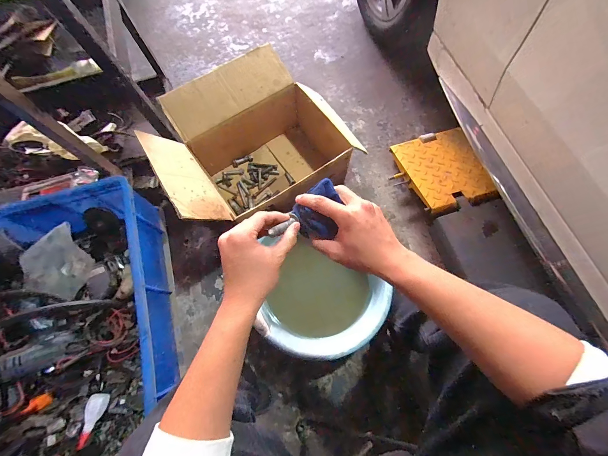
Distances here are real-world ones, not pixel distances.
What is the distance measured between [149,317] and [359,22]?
1464 millimetres

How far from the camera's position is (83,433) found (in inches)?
20.90

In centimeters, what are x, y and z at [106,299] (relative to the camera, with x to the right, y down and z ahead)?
(-40.0, 14.5, 54.1)

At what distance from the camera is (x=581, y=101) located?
1.755ft

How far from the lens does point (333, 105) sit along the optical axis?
1.122 meters

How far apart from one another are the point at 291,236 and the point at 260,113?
2.261ft

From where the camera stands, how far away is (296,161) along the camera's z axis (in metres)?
1.003

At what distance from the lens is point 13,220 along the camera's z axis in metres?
0.600

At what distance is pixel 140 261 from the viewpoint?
564mm

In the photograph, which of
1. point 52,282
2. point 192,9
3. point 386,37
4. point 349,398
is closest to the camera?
point 52,282

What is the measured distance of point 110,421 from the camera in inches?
22.19

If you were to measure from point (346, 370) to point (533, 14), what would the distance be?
96.5 centimetres

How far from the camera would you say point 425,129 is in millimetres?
1054

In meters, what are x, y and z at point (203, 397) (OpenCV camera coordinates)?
(-0.099, 0.167, 0.265)

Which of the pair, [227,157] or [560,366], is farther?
[227,157]

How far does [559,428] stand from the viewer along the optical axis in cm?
23.2

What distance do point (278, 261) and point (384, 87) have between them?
110.0cm

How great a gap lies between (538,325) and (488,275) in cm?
57.3

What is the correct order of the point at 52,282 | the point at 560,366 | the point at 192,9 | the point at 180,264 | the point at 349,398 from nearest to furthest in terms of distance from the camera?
the point at 560,366 → the point at 52,282 → the point at 349,398 → the point at 180,264 → the point at 192,9

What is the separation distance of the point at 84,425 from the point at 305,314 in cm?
55.5

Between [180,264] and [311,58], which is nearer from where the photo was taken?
[180,264]

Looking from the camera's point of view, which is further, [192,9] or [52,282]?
[192,9]

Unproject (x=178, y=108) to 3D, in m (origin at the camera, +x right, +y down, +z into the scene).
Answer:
(-0.377, -0.358, 0.800)
